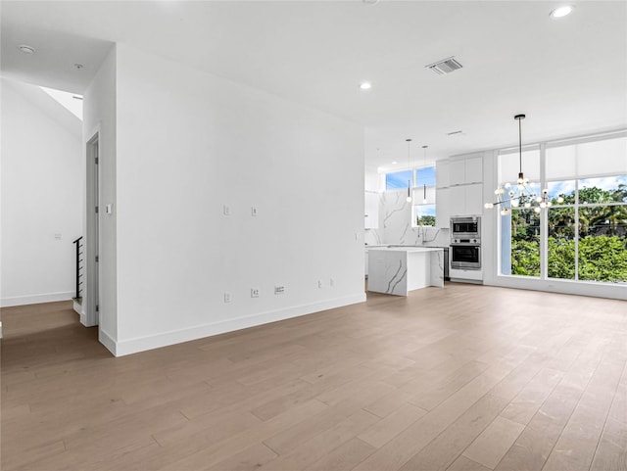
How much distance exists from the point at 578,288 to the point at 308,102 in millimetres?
6251

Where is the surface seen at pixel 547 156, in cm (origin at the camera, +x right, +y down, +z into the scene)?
(488, -166, 713)

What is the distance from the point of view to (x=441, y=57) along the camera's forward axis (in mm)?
3680

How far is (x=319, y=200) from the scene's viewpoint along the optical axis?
530 centimetres

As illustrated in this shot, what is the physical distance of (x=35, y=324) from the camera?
4.48 meters

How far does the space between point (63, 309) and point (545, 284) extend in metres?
8.90

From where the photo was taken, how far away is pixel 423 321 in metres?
4.60

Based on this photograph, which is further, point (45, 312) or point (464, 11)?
point (45, 312)

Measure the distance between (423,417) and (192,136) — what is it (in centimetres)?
354

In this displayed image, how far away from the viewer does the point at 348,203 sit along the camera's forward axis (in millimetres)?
5770

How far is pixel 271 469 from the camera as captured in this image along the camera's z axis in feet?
5.64

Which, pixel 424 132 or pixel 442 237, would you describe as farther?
pixel 442 237

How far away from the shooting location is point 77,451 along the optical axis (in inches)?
73.7

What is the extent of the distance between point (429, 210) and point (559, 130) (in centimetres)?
360

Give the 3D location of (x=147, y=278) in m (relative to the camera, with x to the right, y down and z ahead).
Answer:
(-1.72, 0.45, 3.54)

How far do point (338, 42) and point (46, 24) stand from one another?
8.76 feet

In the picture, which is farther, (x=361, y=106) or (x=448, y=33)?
(x=361, y=106)

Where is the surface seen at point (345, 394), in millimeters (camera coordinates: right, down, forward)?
(237, 1182, 2541)

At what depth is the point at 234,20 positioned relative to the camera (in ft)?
9.95

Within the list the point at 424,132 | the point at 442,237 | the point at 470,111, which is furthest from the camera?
the point at 442,237

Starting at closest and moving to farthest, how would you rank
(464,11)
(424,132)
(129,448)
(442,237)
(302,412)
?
(129,448) < (302,412) < (464,11) < (424,132) < (442,237)

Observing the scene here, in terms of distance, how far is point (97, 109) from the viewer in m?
3.95

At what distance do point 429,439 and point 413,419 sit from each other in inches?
8.3
